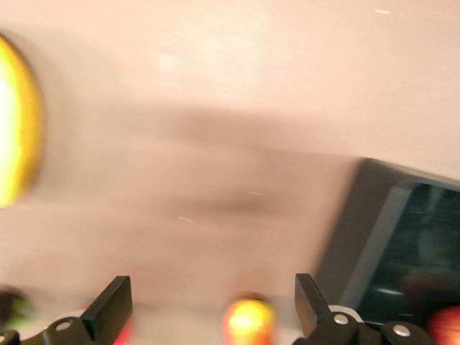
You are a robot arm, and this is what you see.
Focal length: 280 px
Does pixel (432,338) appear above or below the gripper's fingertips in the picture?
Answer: below
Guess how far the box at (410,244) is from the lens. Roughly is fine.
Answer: about 14 inches
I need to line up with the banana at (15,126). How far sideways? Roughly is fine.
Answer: left by 8 inches
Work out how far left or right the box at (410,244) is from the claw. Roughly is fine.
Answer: right by 9 inches
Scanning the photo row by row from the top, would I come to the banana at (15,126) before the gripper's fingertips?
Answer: yes
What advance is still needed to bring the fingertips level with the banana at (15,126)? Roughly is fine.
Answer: about 5 inches
